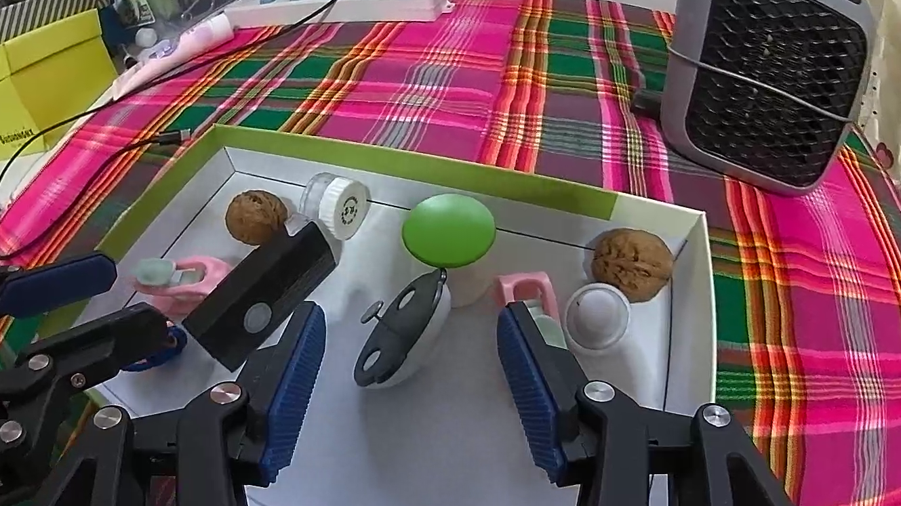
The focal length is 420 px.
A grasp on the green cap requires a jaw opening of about 0.033m.
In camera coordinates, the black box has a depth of 0.148m.
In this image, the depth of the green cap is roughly 0.146m.
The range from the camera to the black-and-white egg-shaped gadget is 0.123m.
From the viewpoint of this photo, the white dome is 0.126m away.
